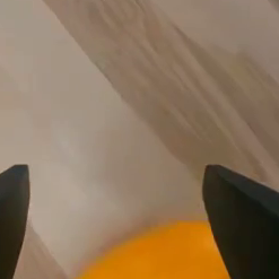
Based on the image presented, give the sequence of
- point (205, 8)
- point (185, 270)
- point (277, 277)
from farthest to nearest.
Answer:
point (205, 8), point (185, 270), point (277, 277)

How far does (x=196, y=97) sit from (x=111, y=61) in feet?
0.163

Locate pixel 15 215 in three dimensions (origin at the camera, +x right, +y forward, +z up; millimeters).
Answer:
(-30, 87, -18)

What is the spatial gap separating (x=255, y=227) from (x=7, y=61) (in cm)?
17.2

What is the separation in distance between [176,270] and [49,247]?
8.3 centimetres

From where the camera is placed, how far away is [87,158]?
0.204 metres

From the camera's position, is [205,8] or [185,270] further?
[205,8]

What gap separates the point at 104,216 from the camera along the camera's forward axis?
204mm

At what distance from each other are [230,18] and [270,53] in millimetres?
27

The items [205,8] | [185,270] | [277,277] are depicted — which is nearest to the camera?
[277,277]

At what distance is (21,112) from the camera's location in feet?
0.678

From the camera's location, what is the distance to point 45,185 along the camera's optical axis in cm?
20.7

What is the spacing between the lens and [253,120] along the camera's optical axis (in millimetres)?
196

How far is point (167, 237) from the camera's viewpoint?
169mm

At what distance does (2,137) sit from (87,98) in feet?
0.184

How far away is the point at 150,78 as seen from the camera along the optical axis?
0.654 ft

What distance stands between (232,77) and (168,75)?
32 millimetres

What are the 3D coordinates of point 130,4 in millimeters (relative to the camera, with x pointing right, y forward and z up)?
(-5, 199, 74)

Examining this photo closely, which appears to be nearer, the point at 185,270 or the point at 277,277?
the point at 277,277

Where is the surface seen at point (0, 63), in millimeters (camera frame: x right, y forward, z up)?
(-83, 207, 45)

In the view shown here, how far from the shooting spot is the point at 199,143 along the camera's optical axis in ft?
0.651

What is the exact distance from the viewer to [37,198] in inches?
8.16
